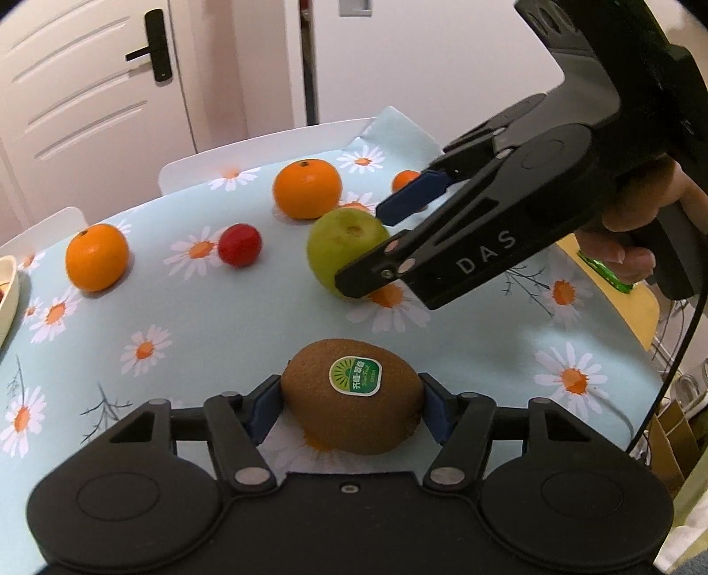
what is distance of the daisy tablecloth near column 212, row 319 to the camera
Approx. 19.9 cm
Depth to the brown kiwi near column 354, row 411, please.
Approx. 11.7 cm
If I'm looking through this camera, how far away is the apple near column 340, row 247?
Approx. 17.8 cm
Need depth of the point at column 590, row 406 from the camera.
Approx. 14.8 cm
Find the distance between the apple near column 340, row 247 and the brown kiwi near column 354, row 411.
Approx. 9.3 cm
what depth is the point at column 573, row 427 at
Approx. 7.2 cm
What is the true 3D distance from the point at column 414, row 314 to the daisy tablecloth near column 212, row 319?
Approx. 12.7 cm
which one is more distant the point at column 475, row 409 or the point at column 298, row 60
The point at column 298, row 60
